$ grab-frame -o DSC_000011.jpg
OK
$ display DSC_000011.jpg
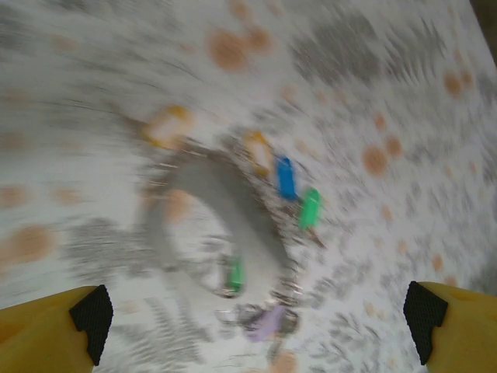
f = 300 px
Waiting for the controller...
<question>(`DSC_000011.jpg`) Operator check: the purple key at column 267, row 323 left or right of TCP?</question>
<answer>right</answer>
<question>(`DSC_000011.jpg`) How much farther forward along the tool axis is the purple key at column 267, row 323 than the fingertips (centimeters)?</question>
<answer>approx. 13.8 cm</answer>
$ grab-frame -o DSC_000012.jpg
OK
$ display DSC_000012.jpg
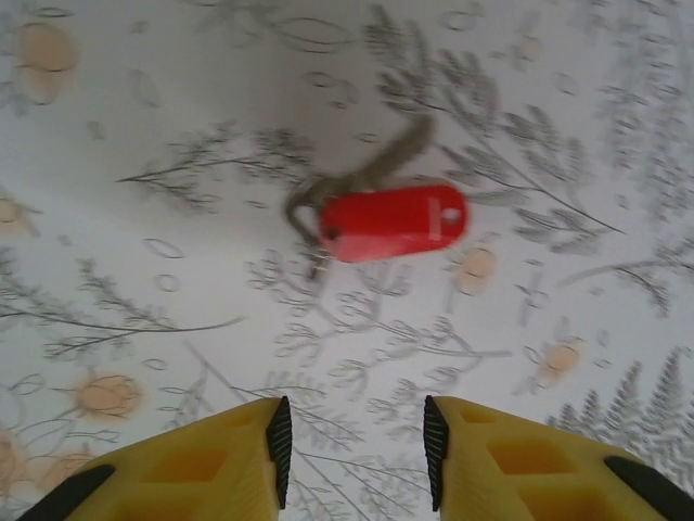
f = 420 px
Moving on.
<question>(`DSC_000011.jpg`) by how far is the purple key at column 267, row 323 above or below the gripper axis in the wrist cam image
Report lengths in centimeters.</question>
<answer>17.8 cm down</answer>
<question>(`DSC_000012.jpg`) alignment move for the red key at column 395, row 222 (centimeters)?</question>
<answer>1.2 cm right, 2.5 cm up</answer>
